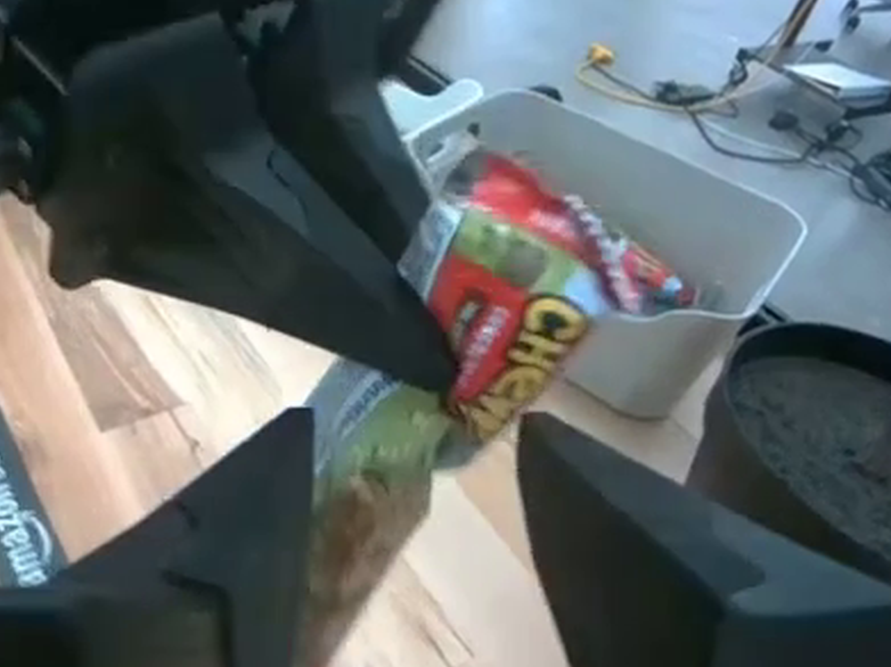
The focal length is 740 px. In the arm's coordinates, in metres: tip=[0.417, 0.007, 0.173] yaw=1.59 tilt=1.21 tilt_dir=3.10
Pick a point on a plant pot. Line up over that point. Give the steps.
Plant pot: pixel (734, 476)
Where the gripper would land: (366, 601)
Offset right in the image: about 0.142 m
Offset up in the image: about 0.085 m
Image right, in the arm's axes = (cos(yaw), sin(yaw)) = (cos(1.59), sin(1.59)) = (-0.019, 1.000)
Image up, in the arm's axes = (-sin(yaw), cos(yaw)) = (-1.000, -0.019)
Move = offset right * image right + offset up * image up = 0.142 * (-0.019, 1.000) + 0.085 * (-1.000, -0.019) = (-0.088, 0.140) m
New position = tip + move = (0.417, 0.007) + (-0.088, 0.140) = (0.329, 0.147) m
Length of the move = sqrt((-0.088)^2 + 0.140^2) = 0.165 m
Lined up to begin with (within 0.02 m)? 0.165 >= 0.02, so no
